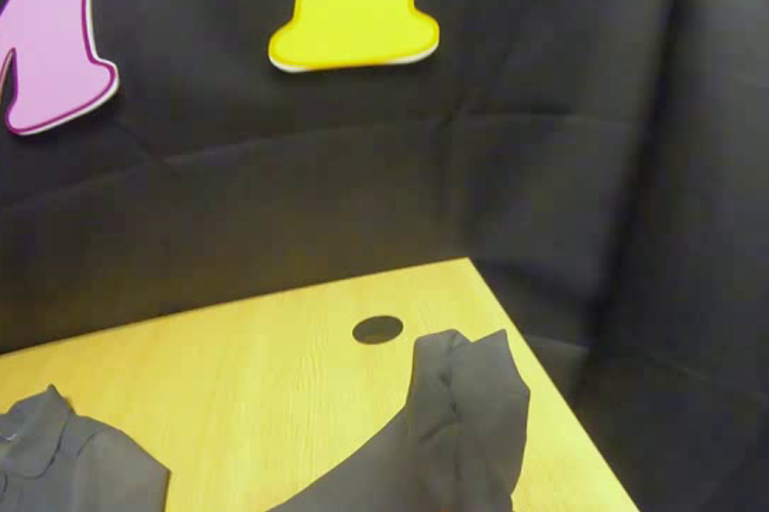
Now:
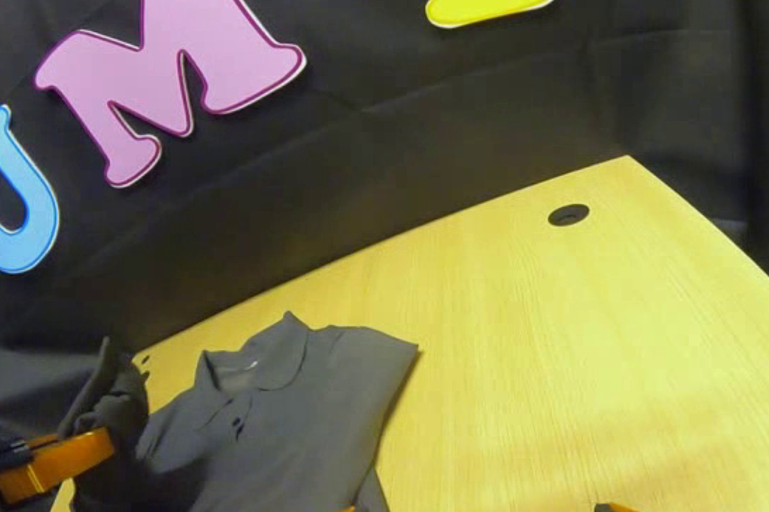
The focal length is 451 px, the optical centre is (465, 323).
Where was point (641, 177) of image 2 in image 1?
[473, 289]
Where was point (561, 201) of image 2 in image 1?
[374, 308]
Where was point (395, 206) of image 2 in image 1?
[182, 276]
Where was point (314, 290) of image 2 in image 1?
[90, 359]
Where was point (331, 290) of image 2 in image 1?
[105, 364]
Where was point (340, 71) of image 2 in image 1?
[150, 104]
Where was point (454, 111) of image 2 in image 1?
[267, 176]
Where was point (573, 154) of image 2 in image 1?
[405, 247]
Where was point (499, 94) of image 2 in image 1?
[325, 163]
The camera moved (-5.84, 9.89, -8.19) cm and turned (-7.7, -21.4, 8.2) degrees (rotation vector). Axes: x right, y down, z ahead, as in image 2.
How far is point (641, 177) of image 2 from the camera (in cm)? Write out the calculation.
Same point in image 1: (473, 289)
Lens distortion: too large to triangulate
Depth by eye ≈ 54.9 cm
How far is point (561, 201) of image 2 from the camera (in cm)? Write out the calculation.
Same point in image 1: (374, 308)
Lens distortion: too large to triangulate
Depth by eye ≈ 57.6 cm
